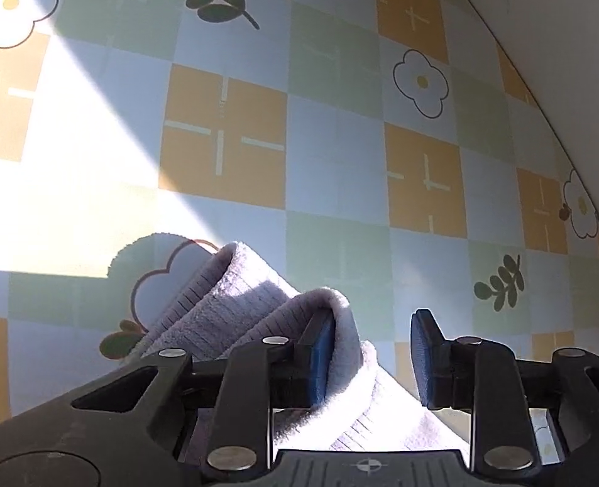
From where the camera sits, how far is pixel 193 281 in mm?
172

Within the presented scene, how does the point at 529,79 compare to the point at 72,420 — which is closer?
the point at 72,420

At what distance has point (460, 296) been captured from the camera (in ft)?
0.80

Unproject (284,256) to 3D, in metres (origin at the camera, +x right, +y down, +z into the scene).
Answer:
(-0.006, 0.006, 0.200)

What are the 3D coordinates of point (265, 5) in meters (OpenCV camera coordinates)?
(-0.021, -0.119, 0.217)

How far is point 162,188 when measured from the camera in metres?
0.18

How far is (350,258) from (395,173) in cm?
5.5

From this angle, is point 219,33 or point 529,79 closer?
point 219,33

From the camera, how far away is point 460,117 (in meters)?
0.27

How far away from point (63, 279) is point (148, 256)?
35 mm

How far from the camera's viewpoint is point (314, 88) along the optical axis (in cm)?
22.3

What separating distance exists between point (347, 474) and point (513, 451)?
25 millimetres

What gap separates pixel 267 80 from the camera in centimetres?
21.1

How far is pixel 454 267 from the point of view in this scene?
0.25m

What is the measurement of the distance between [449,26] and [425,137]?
9.7 centimetres

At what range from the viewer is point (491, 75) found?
0.970 ft

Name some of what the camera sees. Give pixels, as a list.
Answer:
- bunched pants [255, 317]
